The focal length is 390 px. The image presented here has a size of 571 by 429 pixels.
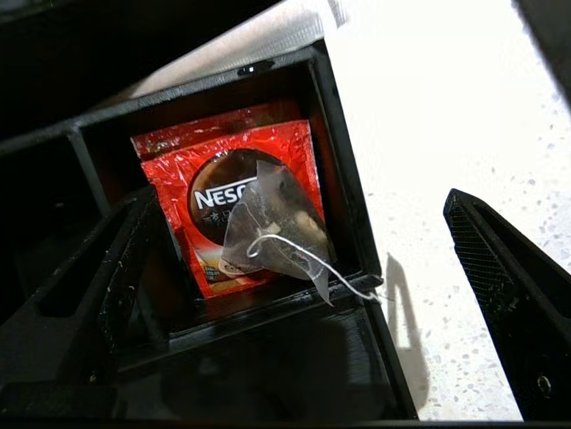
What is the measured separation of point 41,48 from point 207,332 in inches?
4.31

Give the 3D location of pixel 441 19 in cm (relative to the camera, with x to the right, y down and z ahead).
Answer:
(8.5, -10.6, 21.4)

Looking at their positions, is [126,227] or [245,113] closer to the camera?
[126,227]

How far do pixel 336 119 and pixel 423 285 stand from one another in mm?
119

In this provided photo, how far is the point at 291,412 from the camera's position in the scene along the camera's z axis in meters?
0.194

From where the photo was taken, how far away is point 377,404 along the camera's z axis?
197 mm

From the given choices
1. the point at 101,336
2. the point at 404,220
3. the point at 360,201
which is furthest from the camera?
the point at 404,220

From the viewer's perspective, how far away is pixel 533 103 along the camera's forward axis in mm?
217

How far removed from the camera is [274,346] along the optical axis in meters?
0.194

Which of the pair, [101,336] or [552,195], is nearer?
[101,336]

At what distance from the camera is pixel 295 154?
0.149 m

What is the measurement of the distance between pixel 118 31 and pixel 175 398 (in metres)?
0.166

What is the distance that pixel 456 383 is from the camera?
0.207 metres

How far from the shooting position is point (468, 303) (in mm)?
209

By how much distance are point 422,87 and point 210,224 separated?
0.458ft

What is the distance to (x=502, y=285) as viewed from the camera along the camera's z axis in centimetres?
8.9

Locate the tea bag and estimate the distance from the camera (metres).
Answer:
(273, 229), 0.142 metres

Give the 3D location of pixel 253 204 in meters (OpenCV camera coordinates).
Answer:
(-0.012, -0.004, 0.144)
